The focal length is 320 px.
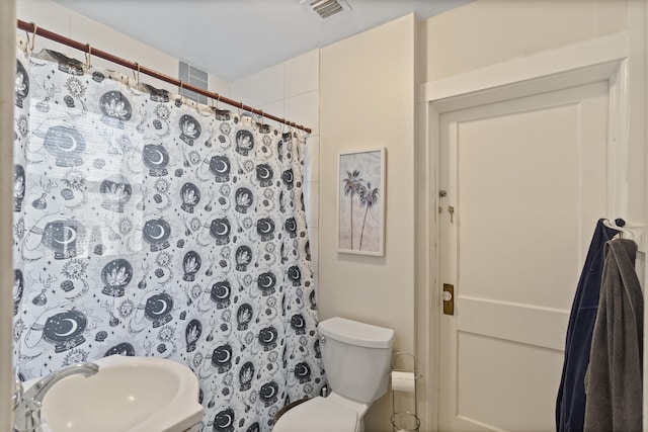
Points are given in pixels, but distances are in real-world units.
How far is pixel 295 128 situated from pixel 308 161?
8.6 inches

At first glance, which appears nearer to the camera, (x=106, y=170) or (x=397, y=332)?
(x=106, y=170)

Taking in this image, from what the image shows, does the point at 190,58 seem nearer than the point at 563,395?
No

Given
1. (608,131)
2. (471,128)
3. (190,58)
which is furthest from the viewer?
(190,58)

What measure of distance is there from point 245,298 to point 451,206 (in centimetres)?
116

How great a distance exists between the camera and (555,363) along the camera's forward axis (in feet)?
4.52

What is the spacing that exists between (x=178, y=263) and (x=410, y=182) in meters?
1.15

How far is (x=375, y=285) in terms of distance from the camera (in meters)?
1.72

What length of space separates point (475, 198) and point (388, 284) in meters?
0.62

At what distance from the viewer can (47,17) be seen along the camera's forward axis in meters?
1.48

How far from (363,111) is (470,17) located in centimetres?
65

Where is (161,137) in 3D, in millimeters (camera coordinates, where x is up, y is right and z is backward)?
(320, -658, -1278)

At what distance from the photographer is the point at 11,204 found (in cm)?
25

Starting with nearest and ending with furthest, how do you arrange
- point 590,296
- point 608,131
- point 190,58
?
1. point 590,296
2. point 608,131
3. point 190,58

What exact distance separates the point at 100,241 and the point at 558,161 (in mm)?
1871

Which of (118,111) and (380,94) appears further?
(380,94)

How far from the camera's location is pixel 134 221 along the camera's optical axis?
3.95 feet

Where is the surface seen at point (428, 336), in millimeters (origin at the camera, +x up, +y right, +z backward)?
(-607, 528, -1590)

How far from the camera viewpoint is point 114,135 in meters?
1.16

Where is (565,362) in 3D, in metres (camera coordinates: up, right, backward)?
(-0.53, 0.87, -1.13)

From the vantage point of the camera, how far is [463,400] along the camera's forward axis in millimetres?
1605

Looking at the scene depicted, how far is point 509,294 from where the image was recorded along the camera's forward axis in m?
1.49

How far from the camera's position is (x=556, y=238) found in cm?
139
